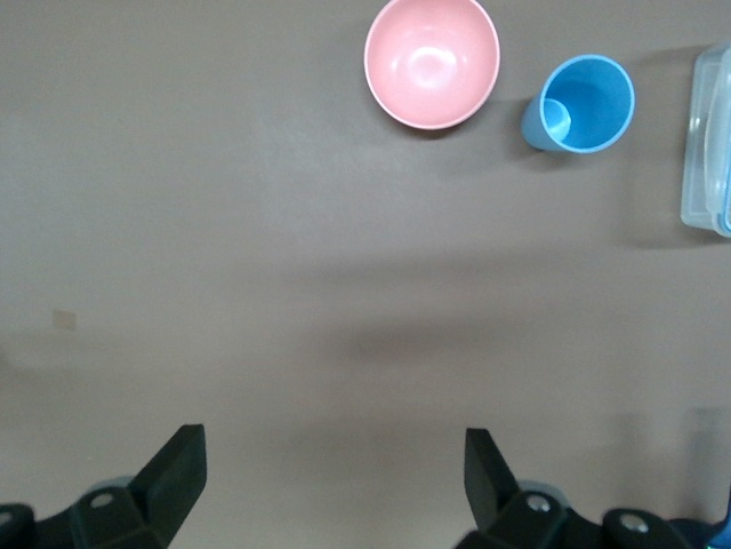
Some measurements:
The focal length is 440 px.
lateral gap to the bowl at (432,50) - right by 8.3 centimeters
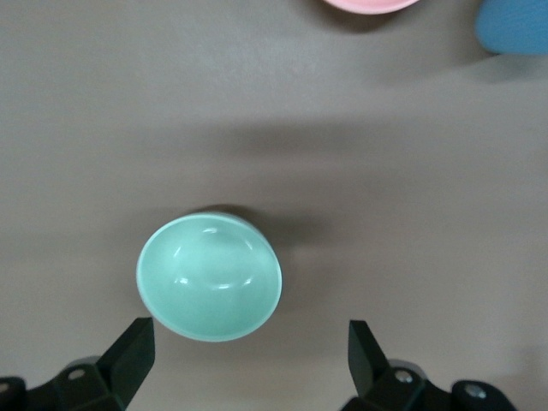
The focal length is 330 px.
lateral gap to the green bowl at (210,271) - left by 5.9 centimeters
